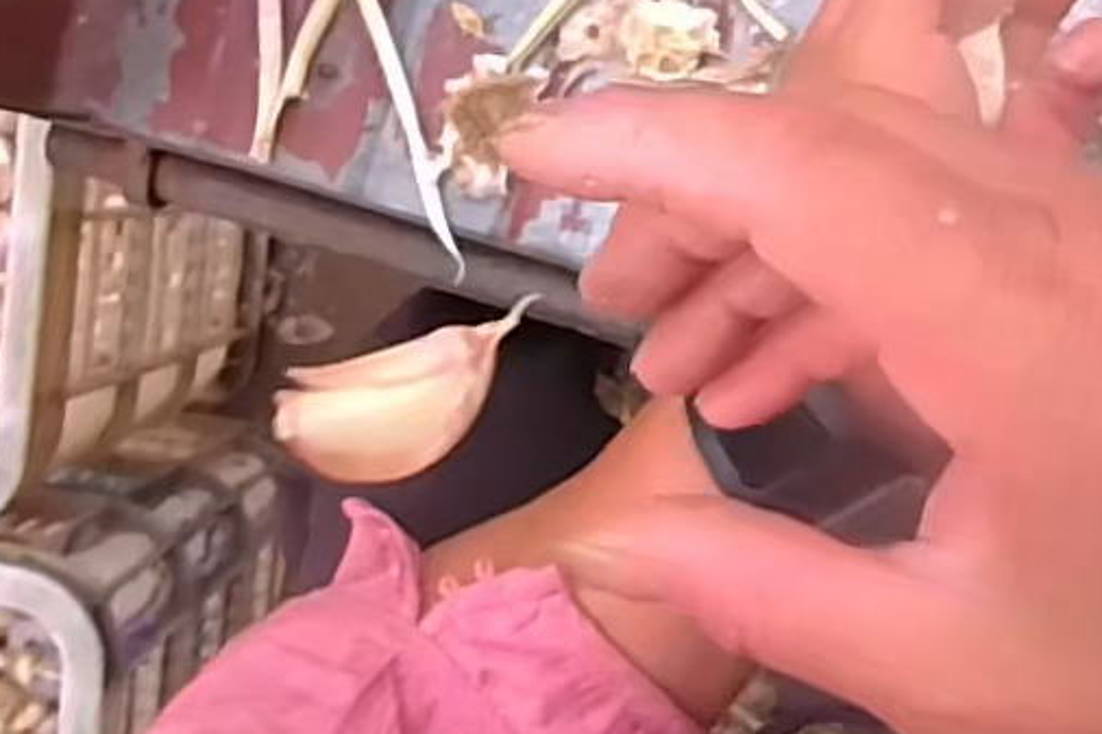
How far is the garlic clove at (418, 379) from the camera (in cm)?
16.8
